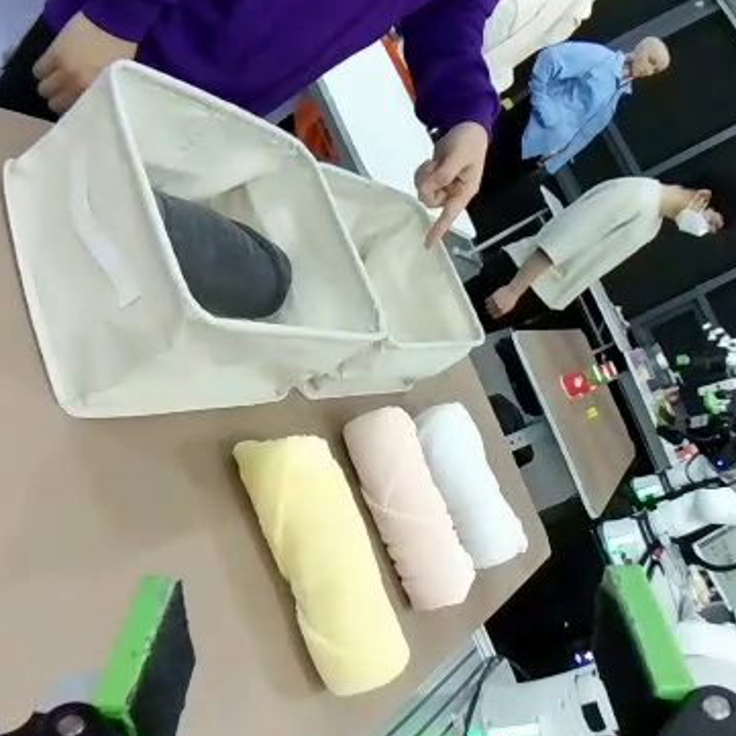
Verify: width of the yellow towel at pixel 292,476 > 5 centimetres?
yes
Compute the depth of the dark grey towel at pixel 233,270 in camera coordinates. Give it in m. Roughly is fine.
I'd say 0.60 metres.
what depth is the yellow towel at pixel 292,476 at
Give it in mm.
It's roughly 581 millimetres from the lens.
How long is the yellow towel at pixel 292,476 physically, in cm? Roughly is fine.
Best guess, 21 centimetres.
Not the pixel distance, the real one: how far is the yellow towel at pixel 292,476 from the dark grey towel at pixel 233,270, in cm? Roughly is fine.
That's roughly 18 centimetres.
